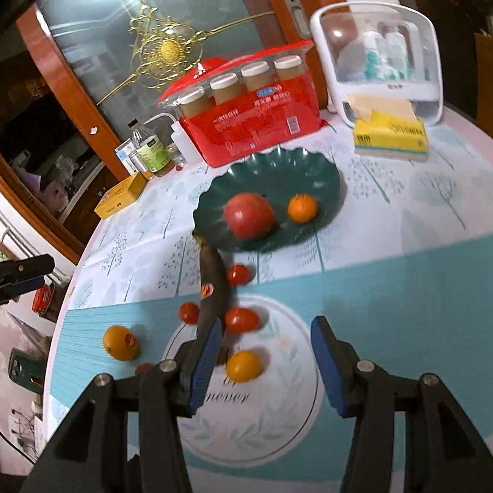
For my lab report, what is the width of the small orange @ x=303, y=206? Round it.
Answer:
About 0.04 metres across.
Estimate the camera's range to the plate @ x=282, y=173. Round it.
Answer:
The depth is 0.39 metres.
